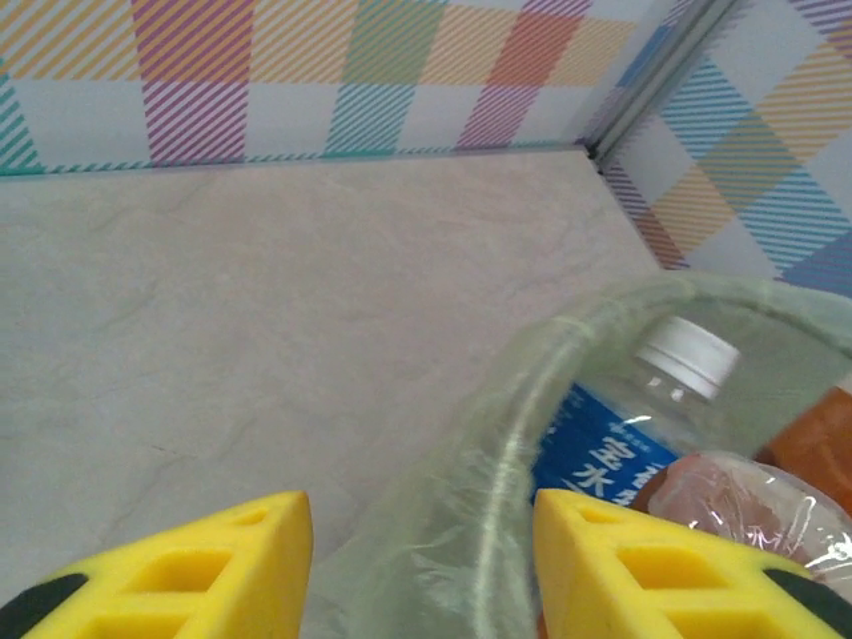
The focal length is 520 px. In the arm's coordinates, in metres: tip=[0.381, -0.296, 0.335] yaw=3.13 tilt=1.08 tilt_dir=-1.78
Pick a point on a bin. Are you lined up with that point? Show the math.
Bin: pixel (522, 401)
Spot straight below the gripper: (253, 625)
Gap right in the image ~ 0.043 m
Gap up in the image ~ 0.042 m
Image right, in the arm's axes = (cos(yaw), sin(yaw)) = (cos(3.13), sin(3.13)) = (-1.000, 0.012)
Image up, in the arm's axes = (-sin(yaw), cos(yaw)) = (-0.012, -1.000)
Move = gap right * image right + gap up * image up = 0.043 * (-1.000, 0.012) + 0.042 * (-0.012, -1.000) = (-0.044, -0.041) m
Goal = tip + move = (0.381, -0.296) + (-0.044, -0.041) = (0.337, -0.337) m
Distance to move = sqrt((-0.044)**2 + (-0.041)**2) = 0.060 m
Lined up (within 0.02 m)? 0.060 >= 0.02, so no
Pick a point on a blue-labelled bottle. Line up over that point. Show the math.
Blue-labelled bottle: pixel (615, 446)
Spot straight below the gripper: (253, 625)
Gap right in the image ~ 0.089 m
Gap up in the image ~ 0.041 m
Image right, in the arm's axes = (cos(yaw), sin(yaw)) = (cos(3.13), sin(3.13)) = (-1.000, 0.012)
Image up, in the arm's axes = (-sin(yaw), cos(yaw)) = (-0.012, -1.000)
Move = gap right * image right + gap up * image up = 0.089 * (-1.000, 0.012) + 0.041 * (-0.012, -1.000) = (-0.089, -0.040) m
Goal = tip + move = (0.381, -0.296) + (-0.089, -0.040) = (0.292, -0.336) m
Distance to move = sqrt((-0.089)**2 + (-0.040)**2) = 0.098 m
Lined up before moving (within 0.02 m)? 0.098 >= 0.02, so no
